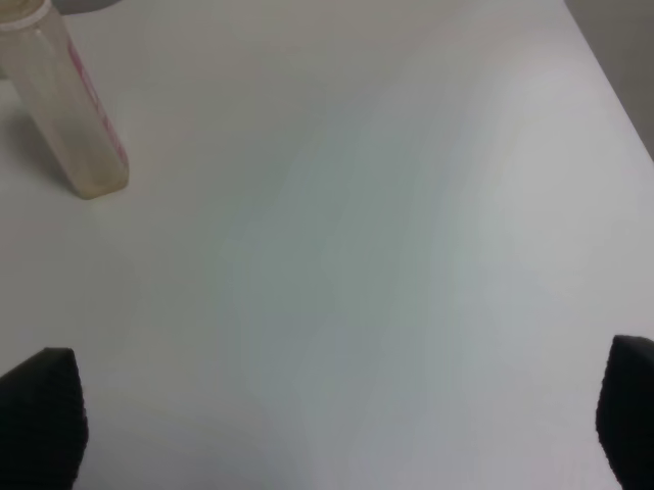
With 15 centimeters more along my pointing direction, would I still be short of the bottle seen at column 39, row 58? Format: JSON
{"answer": true}
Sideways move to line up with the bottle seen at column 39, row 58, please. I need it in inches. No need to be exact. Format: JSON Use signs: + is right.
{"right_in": -6}
